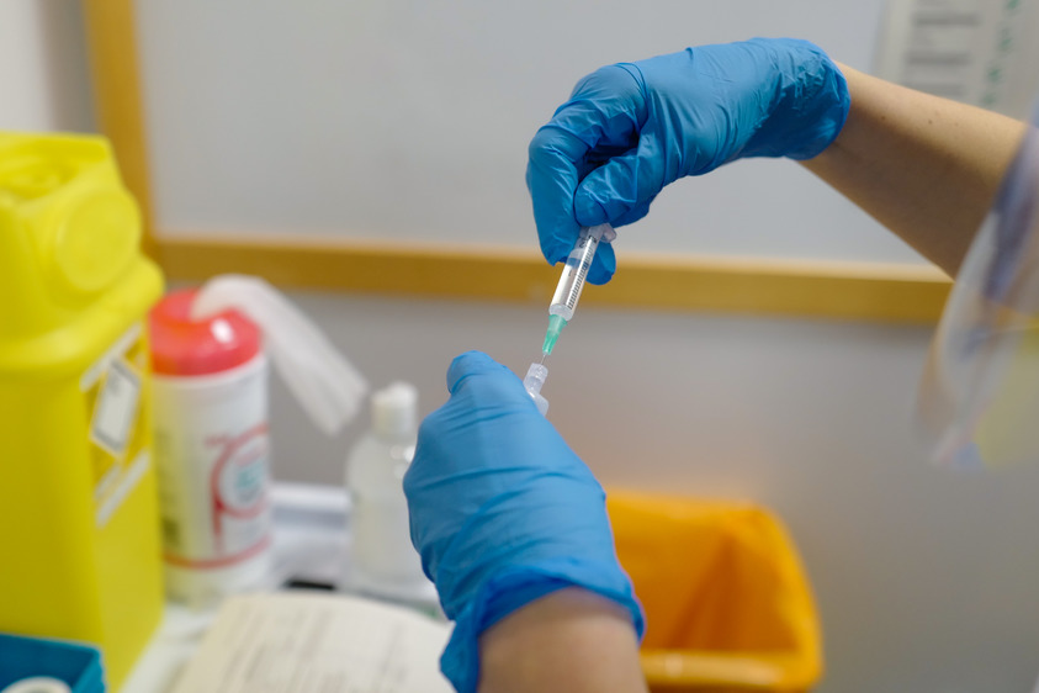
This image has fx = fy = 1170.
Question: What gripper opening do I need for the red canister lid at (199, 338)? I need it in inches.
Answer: 3.0 in

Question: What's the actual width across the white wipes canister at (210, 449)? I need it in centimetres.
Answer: 7.8 cm

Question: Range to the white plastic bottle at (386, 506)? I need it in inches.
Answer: 33.5 in

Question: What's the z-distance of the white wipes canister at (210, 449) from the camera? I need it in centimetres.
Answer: 79.9 cm

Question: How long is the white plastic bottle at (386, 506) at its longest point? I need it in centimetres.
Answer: 15.3 cm

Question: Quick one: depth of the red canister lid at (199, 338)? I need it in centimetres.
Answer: 79.5 cm

